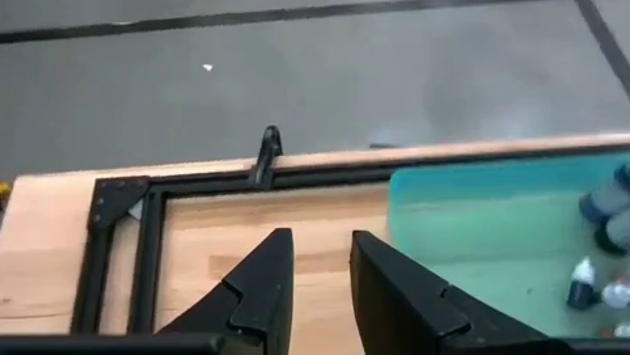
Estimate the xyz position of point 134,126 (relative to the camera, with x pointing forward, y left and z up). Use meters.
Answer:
(1.548, 0.679, 0.192)

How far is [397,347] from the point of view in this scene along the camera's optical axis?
0.070 metres

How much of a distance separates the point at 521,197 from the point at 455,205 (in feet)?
0.241

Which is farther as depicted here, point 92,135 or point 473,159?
point 92,135

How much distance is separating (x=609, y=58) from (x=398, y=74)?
0.828 meters

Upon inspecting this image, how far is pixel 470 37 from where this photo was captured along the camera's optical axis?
1773 mm

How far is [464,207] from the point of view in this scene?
1.527ft

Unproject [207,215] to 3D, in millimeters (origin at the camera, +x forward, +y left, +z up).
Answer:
(456, 117, -41)

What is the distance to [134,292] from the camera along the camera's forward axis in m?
0.398

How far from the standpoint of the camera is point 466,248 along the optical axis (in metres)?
0.441

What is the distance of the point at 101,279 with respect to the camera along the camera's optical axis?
0.412 m

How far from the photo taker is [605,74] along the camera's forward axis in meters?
1.676

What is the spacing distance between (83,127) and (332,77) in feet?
3.186

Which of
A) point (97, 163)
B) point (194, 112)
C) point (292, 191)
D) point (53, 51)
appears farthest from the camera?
point (53, 51)

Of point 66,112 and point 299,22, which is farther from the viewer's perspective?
point 299,22

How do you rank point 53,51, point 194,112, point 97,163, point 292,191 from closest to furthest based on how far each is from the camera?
point 292,191 < point 97,163 < point 194,112 < point 53,51

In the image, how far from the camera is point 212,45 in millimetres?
1765

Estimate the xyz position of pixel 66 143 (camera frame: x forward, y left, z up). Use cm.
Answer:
(151.1, 92.4, 12.6)

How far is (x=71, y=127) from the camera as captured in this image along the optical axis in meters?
1.548

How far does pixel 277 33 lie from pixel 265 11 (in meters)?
0.156

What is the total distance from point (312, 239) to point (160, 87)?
1.413 metres

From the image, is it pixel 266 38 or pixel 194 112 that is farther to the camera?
pixel 266 38

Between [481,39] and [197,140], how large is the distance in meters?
1.212
